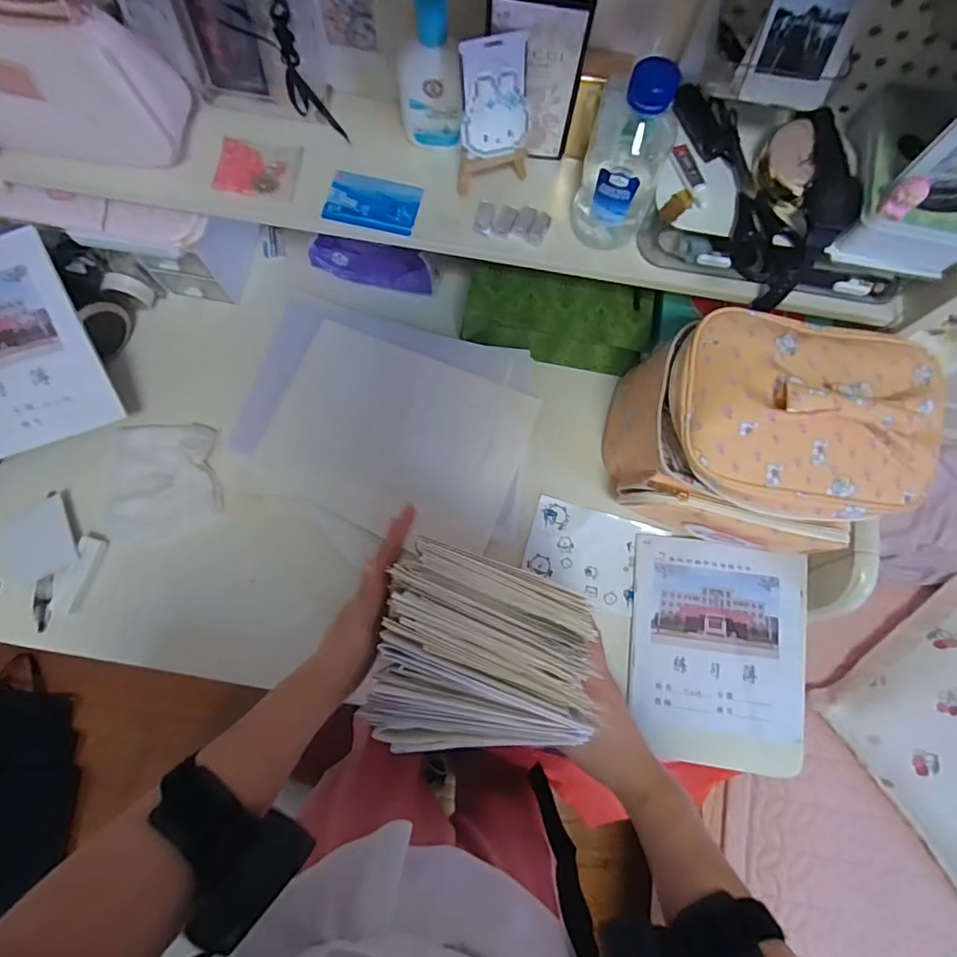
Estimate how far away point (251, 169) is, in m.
0.484
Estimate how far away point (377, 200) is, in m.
0.486
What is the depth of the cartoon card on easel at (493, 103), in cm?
44.4
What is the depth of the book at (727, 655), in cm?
54.6
